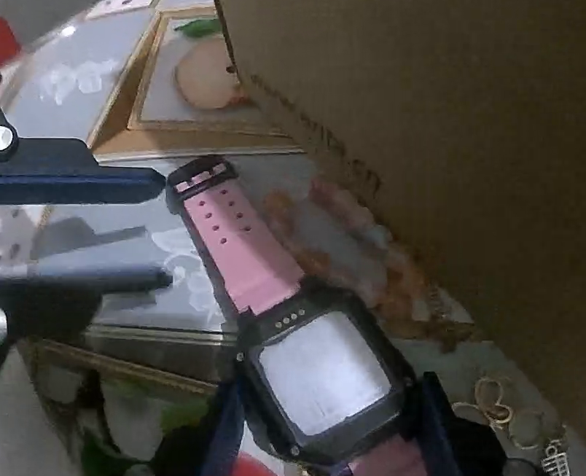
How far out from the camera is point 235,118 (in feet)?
0.65

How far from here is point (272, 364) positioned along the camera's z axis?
0.12 m

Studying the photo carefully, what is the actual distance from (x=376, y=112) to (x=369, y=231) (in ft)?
0.18

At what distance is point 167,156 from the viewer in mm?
193

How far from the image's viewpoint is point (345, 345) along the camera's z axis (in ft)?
0.40

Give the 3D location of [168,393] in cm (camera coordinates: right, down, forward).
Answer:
(-4.2, 5.0, 13.7)

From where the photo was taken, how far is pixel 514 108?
0.07 metres

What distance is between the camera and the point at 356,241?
158 millimetres

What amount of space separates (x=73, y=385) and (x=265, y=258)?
8.5 centimetres

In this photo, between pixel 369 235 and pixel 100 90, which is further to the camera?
pixel 100 90

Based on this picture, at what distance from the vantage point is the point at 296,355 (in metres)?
0.12

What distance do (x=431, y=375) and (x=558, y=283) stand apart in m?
0.04

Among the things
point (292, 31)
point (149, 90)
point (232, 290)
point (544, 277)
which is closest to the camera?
point (544, 277)

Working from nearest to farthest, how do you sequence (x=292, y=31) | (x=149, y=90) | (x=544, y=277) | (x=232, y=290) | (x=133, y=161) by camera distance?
(x=544, y=277), (x=292, y=31), (x=232, y=290), (x=133, y=161), (x=149, y=90)

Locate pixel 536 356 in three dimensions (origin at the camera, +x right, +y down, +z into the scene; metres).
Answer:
(0.072, 0.034, 0.115)

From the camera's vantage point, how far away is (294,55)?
13.3 cm

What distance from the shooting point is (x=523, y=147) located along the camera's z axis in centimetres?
7.8

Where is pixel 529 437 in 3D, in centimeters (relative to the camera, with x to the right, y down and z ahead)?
(7.4, 6.1, 11.6)

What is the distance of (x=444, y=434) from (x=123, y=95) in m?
0.22

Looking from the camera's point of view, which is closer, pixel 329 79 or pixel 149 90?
pixel 329 79

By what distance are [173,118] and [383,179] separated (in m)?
0.12

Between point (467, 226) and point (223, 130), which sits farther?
point (223, 130)

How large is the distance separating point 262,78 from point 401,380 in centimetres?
12.0
